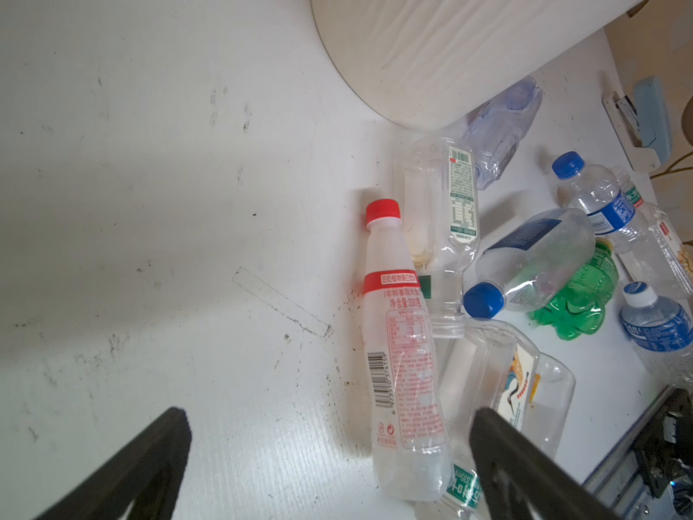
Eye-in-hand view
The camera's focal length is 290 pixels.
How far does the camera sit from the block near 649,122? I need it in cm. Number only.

53.0

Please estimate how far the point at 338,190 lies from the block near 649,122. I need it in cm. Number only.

61.6

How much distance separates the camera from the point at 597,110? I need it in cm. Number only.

54.1

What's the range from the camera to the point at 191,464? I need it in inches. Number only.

7.0

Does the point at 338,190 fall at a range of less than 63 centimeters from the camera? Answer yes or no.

Yes.

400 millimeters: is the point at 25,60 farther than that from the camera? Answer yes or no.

No.

